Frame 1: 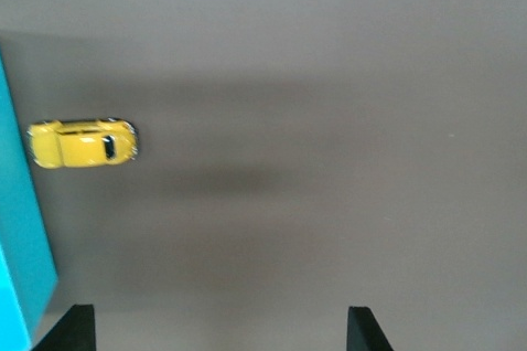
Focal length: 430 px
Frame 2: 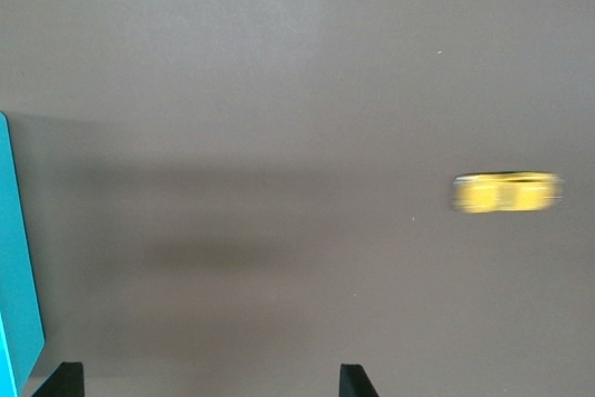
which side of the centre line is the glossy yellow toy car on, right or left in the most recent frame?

right

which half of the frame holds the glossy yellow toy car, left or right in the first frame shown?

left

